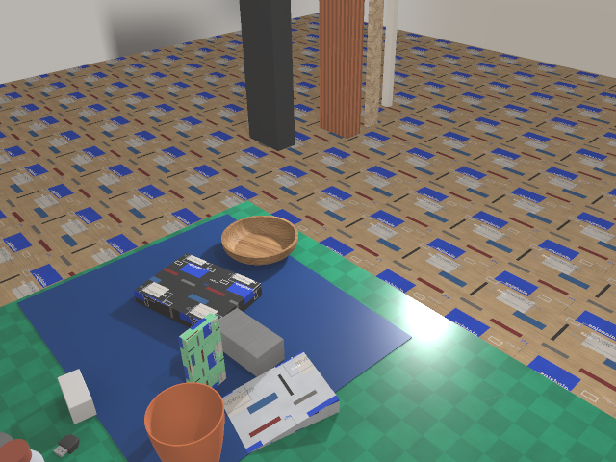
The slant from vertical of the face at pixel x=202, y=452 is 7 degrees.
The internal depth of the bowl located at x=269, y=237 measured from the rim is 26 millimetres.
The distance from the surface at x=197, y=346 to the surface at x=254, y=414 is 111 millimetres.
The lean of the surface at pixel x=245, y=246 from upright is 90 degrees.
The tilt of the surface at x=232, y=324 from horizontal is 0 degrees.
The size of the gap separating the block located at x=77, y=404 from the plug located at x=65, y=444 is 19 millimetres.
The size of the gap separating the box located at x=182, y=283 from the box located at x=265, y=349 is 8 millimetres.
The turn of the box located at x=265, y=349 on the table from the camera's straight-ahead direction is 46 degrees.
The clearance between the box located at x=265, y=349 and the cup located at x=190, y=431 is 104 millimetres.
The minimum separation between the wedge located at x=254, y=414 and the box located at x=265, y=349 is 5 millimetres.
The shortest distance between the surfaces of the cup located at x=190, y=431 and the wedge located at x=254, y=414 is 30 millimetres.
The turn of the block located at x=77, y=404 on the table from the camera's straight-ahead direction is 32 degrees.
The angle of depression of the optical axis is 33 degrees.
